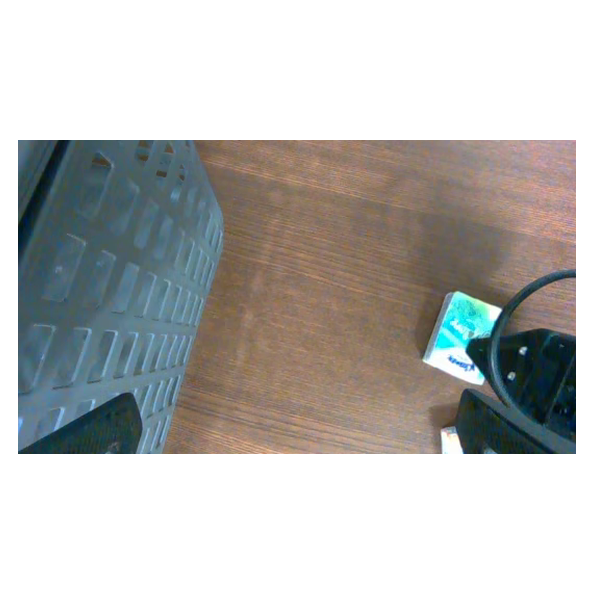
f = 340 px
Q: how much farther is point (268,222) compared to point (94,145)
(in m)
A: about 0.250 metres
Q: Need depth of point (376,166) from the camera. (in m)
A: about 0.381 metres
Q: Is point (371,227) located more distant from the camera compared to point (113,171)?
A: yep
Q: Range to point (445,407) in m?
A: about 0.332 metres
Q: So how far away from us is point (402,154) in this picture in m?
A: about 0.381 metres
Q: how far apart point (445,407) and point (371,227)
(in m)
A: about 0.200 metres
